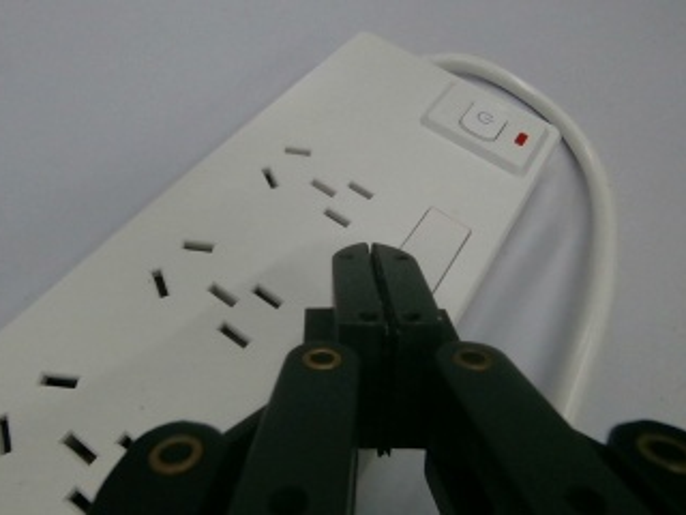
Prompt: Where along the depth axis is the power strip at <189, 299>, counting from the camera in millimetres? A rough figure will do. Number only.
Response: 113

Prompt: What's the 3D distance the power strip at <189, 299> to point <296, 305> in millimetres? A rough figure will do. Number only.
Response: 26

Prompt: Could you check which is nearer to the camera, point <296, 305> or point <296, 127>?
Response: point <296, 305>

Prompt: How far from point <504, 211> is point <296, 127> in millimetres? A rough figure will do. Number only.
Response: 69

